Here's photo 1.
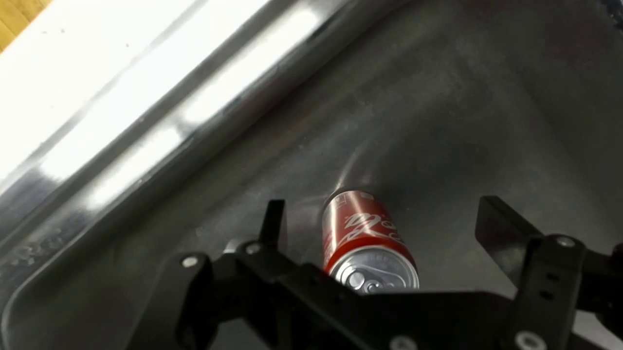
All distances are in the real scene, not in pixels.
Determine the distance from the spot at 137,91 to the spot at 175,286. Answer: Just about 79 mm.
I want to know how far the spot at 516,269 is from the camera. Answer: The camera is 131 mm from the spot at 516,269.
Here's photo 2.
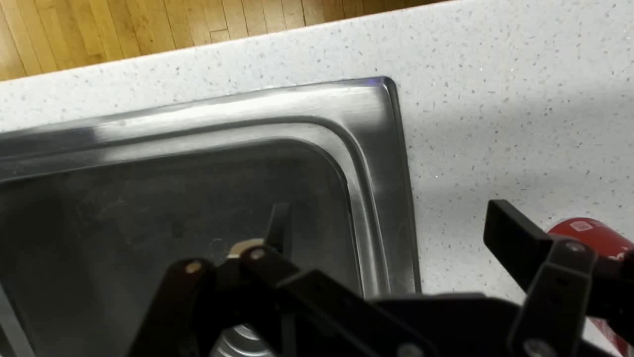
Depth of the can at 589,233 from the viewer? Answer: I'd say 282 mm.
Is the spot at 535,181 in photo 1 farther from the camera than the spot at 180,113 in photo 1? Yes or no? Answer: Yes
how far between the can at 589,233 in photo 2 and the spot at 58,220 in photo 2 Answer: Straight line: 518 mm.
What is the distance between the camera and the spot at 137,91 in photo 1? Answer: Roughly 136 mm.
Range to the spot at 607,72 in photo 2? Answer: Somewhere near 252 mm.
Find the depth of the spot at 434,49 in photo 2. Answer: Its depth is about 253 mm.
